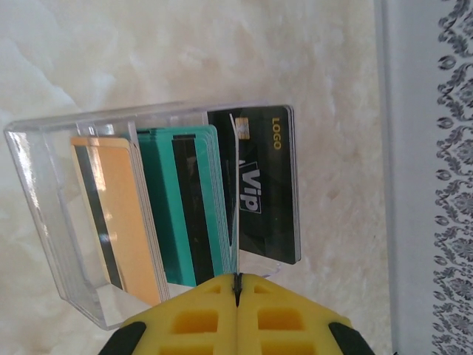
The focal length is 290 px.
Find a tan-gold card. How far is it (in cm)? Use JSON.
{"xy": [106, 168], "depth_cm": 13.5}
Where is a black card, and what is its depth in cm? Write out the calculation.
Position in the image: (268, 195)
Edges: (250, 107), (258, 254)
Span in pixels = sqrt((258 - 250)^2 + (254 - 107)^2) = 147 px
Real span ≈ 8.3 cm
Depth = focal length * real span / span in pixels = 290 * 8.3 / 147 = 16.4 cm
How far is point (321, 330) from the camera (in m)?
0.060
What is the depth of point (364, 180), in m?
0.312
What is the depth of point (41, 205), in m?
0.158
